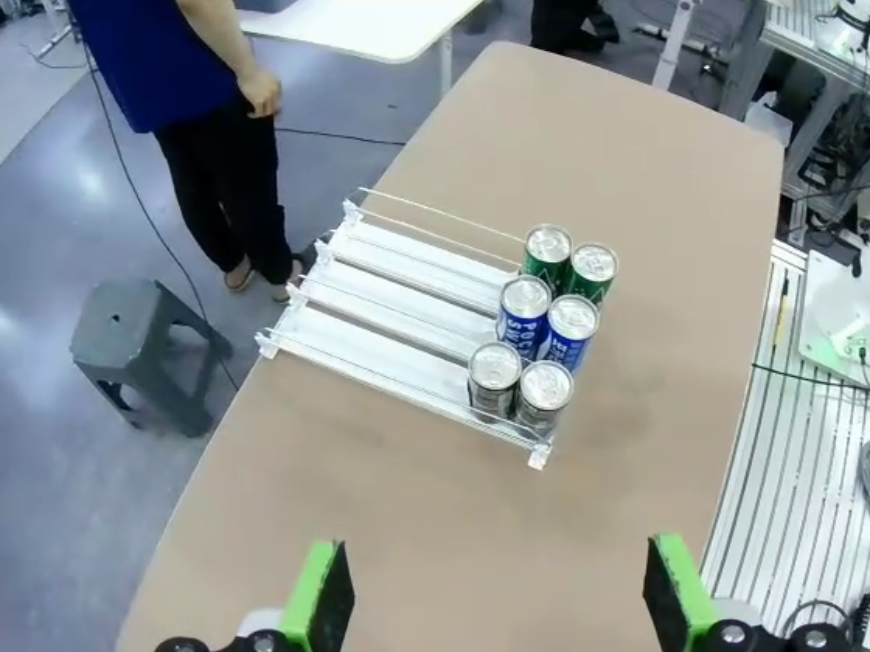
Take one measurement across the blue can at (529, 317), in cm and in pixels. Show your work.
Real size ~ 4.9 cm
Edges: (499, 313), (547, 320)
Size in the image = sqrt((547 - 499)**2 + (320 - 313)**2) = 49 px
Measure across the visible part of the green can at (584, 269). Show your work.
Real size ~ 4.8 cm
Edges: (569, 264), (612, 279)
Size in the image = sqrt((612 - 569)**2 + (279 - 264)**2) = 46 px
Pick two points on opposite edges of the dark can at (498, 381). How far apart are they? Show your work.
Real size ~ 4.7 cm
Edges: (468, 381), (516, 381)
Size in the image = 516 - 468 = 48 px
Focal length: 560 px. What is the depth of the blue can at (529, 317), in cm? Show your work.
Distance = focal length * real size / size in the image = 560 * 4.9 / 49 = 56.0 cm
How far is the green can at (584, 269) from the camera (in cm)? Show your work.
Distance = focal length * real size / size in the image = 560 * 4.8 / 46 = 58.4 cm
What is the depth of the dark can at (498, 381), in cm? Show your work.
Distance = focal length * real size / size in the image = 560 * 4.7 / 48 = 54.8 cm
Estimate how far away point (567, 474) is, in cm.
64.0
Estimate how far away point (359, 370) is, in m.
0.669
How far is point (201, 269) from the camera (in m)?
1.769
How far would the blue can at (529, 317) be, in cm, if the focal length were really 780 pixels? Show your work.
Distance = focal length * real size / size in the image = 780 * 4.9 / 49 = 78.0 cm
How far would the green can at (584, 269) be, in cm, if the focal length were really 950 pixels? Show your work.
Distance = focal length * real size / size in the image = 950 * 4.8 / 46 = 99.1 cm
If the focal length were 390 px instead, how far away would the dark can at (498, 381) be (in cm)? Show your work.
Distance = focal length * real size / size in the image = 390 * 4.7 / 48 = 38.2 cm
